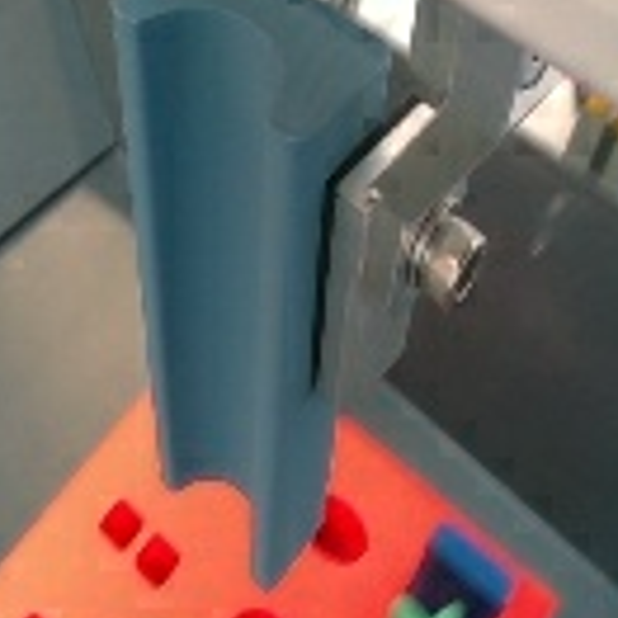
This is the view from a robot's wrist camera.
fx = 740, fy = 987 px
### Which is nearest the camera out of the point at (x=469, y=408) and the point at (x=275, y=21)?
The point at (x=275, y=21)

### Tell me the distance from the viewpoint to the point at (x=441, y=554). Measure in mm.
About 332 mm

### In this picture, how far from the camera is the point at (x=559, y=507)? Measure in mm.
About 455 mm

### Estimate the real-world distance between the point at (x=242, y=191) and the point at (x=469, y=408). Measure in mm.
About 363 mm

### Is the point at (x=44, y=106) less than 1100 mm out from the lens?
Yes

